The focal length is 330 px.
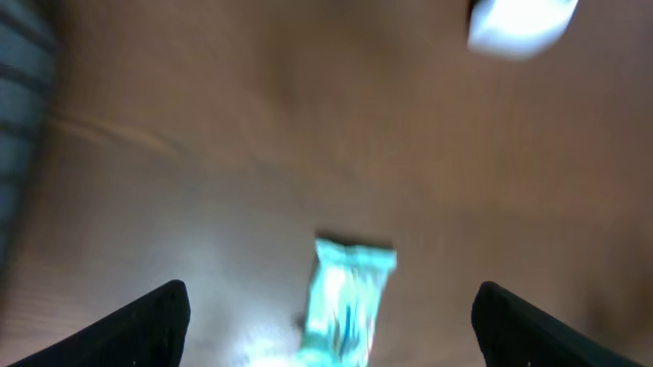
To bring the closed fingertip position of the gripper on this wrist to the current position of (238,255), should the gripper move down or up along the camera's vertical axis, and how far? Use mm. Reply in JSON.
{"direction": "down", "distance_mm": 39}

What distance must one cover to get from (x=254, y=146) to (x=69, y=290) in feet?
0.717

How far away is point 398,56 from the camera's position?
1.233ft

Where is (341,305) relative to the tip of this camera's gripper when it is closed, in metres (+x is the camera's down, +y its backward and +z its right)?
(0.097, -0.262, 0.014)

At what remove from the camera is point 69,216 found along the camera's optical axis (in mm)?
306

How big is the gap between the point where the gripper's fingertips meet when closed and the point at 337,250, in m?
0.269

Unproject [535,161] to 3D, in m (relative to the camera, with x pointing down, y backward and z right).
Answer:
(-0.028, -0.417, 0.261)

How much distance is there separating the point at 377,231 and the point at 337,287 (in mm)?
75

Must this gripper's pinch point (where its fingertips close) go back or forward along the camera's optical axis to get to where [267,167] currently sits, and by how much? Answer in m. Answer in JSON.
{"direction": "forward", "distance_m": 0.250}

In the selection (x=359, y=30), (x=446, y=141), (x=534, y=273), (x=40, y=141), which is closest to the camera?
(x=40, y=141)

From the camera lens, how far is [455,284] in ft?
1.291

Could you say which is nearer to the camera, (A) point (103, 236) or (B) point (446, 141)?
(A) point (103, 236)

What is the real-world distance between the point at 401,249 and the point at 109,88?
34.1cm

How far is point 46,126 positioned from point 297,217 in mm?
248

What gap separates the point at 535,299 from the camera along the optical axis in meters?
0.418

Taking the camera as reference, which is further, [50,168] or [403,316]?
[403,316]

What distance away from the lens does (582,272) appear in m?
0.433

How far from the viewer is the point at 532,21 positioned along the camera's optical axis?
33.9 cm

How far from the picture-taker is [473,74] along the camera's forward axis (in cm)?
39.7

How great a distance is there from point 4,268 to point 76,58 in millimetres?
201

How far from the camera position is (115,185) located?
1.031 ft

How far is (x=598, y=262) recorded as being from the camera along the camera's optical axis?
17.29 inches

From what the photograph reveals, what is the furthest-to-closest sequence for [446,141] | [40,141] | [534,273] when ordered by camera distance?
[534,273], [446,141], [40,141]

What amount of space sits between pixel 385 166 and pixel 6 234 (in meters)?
0.361

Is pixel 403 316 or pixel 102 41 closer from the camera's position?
pixel 102 41

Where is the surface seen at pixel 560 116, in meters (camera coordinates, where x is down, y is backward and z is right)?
(-0.087, -0.426, 0.300)

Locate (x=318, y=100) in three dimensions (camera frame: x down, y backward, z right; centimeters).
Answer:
(-9.0, -35.7, -1.1)
